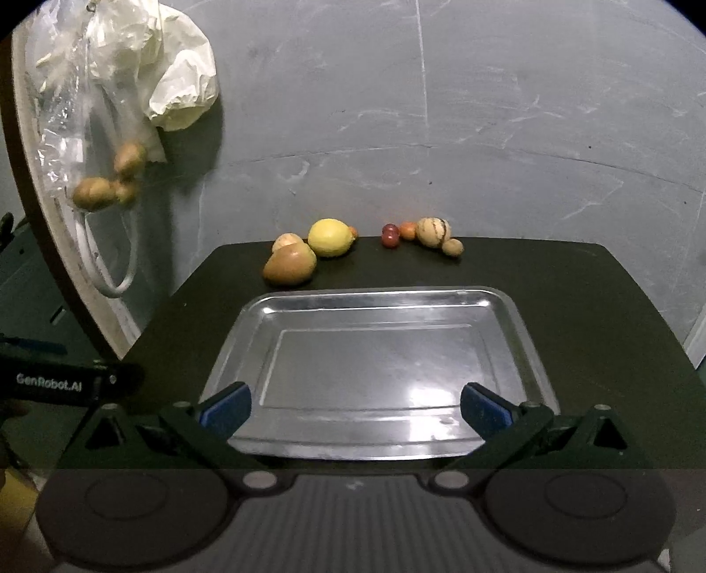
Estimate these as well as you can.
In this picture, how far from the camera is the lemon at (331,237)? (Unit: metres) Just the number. 0.430
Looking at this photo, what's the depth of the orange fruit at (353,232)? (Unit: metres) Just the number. 0.484
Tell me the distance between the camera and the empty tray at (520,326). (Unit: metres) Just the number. 0.295
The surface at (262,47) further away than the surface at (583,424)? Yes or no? Yes.
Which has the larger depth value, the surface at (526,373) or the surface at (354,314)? surface at (354,314)
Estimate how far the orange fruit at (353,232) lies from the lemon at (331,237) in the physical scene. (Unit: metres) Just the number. 0.065
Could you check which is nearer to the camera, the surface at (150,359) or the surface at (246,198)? surface at (150,359)
